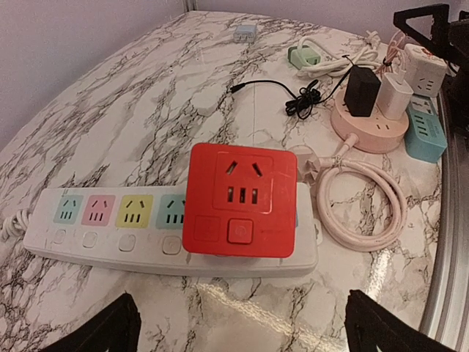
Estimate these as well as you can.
[request] In a depth map coloured red for near and blue for far, would the red cube-shaped plastic socket block @ [239, 209] be redder than the white plug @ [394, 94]?
[reply] yes
[request] If the white plug and the red cube-shaped plastic socket block @ [239, 209] swapped places, on which side of the red cube-shaped plastic socket block @ [239, 209] would the white plug then be in the image, right or left?
[reply] left
[request] Sweeping the red cube-shaped plastic socket block @ [239, 209] away from the black square adapter means moving it which way in the image, left or right?
[reply] left
[request] Which direction should the red cube-shaped plastic socket block @ [239, 209] be pushed, away from the camera or toward the camera, so it ends up the same distance from the lens as the black square adapter?
[reply] away from the camera
[request] Relative to the white plug, is a leftward gripper move in the camera view a move toward or away from it?
[reply] away from
[request] Would you disagree or agree with calling it a mistake to say the black square adapter is right of the gripper from the camera's view?
[reply] disagree
